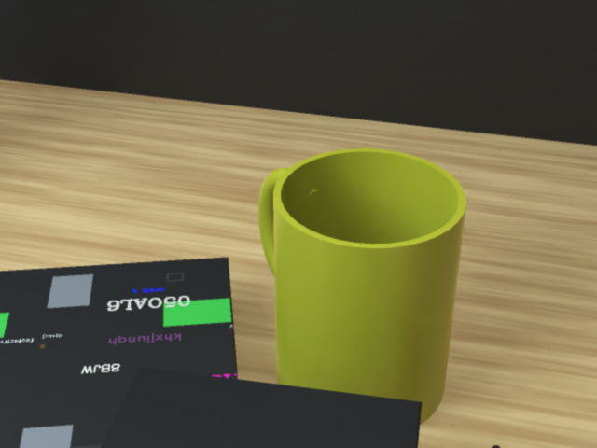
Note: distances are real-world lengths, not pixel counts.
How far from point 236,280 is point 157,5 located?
0.819 ft

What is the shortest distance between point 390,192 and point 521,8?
235 mm

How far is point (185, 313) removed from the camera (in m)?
0.424

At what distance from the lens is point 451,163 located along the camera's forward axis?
1.970ft

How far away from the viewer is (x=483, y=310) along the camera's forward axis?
471 millimetres

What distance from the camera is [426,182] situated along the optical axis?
1.306ft

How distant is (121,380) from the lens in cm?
38.6

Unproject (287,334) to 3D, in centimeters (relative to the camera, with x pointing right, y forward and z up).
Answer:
(-0.5, 38.7, -4.7)

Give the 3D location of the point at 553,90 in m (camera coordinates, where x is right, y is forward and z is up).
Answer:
(0.170, 0.608, 0.089)

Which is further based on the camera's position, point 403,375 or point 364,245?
point 403,375

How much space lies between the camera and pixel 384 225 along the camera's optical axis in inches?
16.63

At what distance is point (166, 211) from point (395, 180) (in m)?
0.189

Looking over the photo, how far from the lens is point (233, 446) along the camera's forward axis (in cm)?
29.0

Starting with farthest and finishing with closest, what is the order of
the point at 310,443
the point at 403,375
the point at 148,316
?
the point at 148,316, the point at 403,375, the point at 310,443

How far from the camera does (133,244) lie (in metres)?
0.521

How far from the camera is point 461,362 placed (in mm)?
437

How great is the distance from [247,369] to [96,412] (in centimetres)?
8.6

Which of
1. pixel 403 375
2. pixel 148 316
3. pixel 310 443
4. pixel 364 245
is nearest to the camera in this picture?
pixel 310 443

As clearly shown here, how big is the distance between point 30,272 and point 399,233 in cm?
18.3

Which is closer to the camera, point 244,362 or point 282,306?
point 282,306

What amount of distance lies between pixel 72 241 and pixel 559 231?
11.10 inches

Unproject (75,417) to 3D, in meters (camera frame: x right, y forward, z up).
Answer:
(-0.090, 0.367, -0.078)

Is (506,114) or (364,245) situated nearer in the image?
(364,245)
